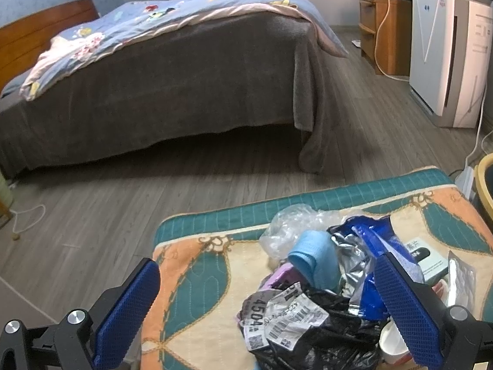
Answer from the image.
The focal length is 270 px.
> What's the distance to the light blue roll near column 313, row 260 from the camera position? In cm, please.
27.7 cm
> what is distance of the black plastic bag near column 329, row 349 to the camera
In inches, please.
8.0 in
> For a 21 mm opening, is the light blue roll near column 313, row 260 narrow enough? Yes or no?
no
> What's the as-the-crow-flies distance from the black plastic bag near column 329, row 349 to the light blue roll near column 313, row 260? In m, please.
0.099 m
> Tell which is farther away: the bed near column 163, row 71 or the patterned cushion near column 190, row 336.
the bed
